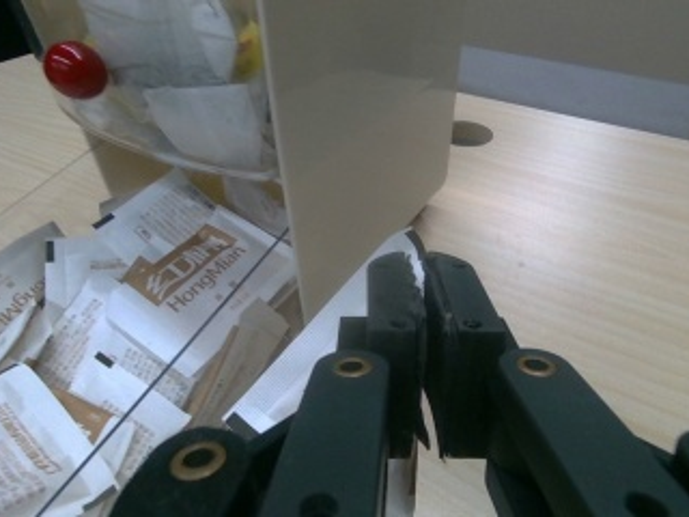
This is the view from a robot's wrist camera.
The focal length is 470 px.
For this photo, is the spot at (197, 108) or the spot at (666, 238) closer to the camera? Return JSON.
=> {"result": "spot at (197, 108)"}
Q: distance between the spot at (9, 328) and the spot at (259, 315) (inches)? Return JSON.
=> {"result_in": 4.0}
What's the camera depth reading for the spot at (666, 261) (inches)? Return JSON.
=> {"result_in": 10.6}
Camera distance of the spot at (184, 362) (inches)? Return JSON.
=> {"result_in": 6.7}
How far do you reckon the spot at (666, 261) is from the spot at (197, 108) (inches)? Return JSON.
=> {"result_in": 10.7}
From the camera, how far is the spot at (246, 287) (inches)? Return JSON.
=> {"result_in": 7.5}
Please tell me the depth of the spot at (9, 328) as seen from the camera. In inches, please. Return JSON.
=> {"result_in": 7.5}
